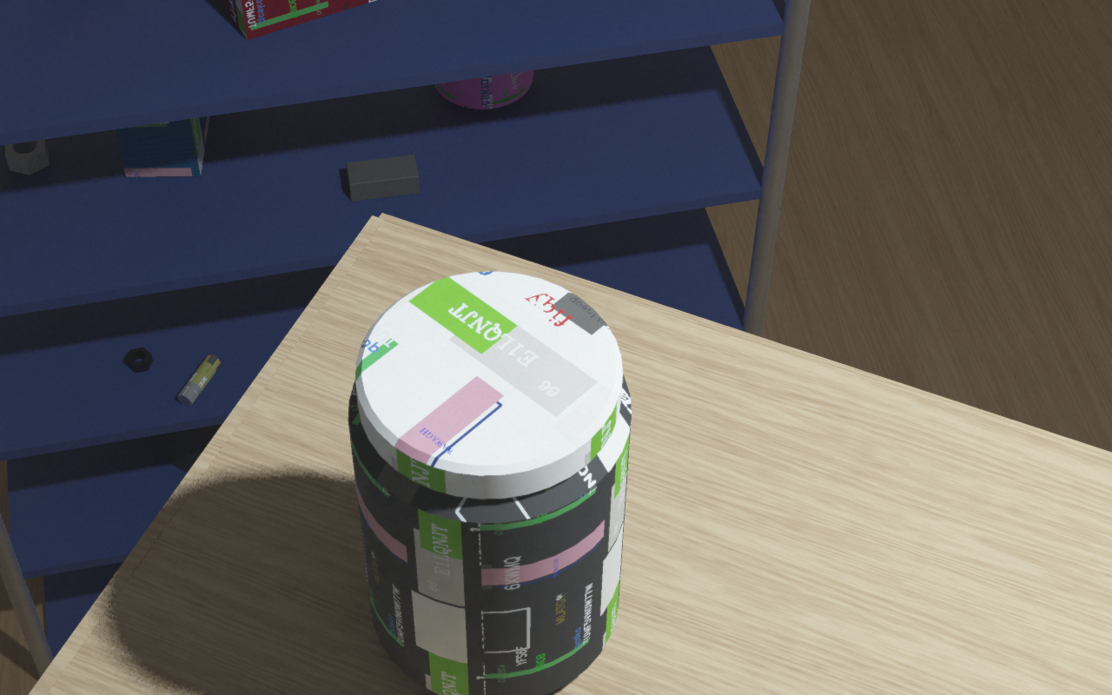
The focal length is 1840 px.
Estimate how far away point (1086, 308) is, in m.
2.145
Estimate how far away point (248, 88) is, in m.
1.326
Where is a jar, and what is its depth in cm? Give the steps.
Position in the image: (491, 482)
Opposite edges: (355, 483), (626, 483)
Apparent size = 626 − 355 = 271 px
Actual size ≈ 8.1 cm
Distance from the camera = focal length × actual size ÷ apparent size = 1840 × 8.1 ÷ 271 = 55.0 cm
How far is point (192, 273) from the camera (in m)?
1.442
